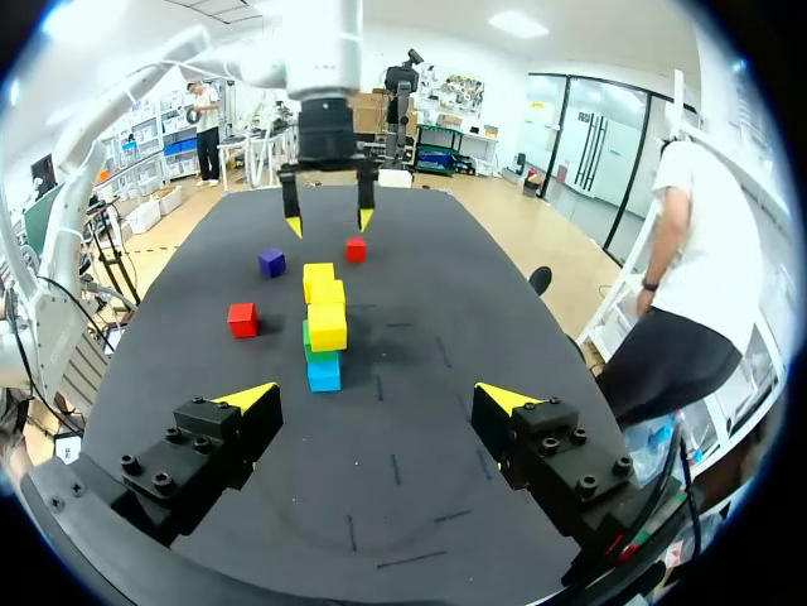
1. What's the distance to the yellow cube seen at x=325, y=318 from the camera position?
21.3 centimeters.
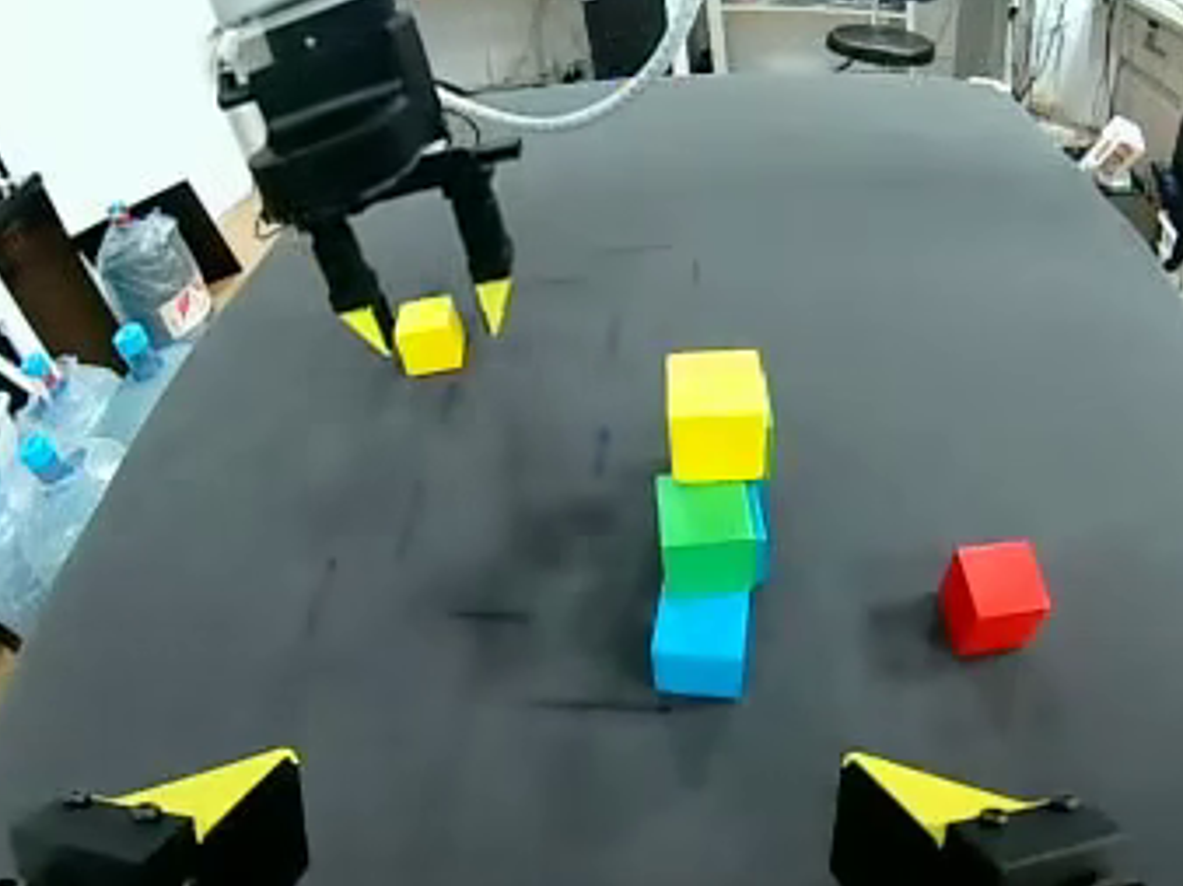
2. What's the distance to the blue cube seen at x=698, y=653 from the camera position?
23.2 centimeters.
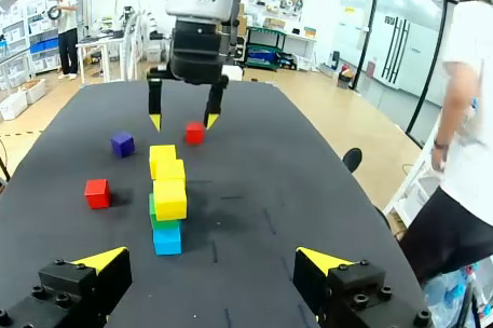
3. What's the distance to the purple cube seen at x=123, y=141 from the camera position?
36.7 centimeters.
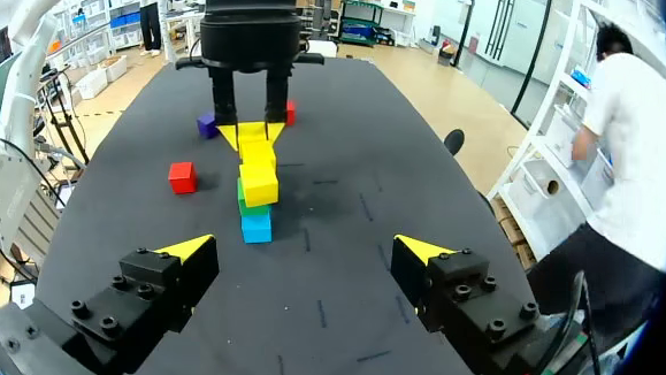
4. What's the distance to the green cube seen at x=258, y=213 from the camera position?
24.3 centimeters.
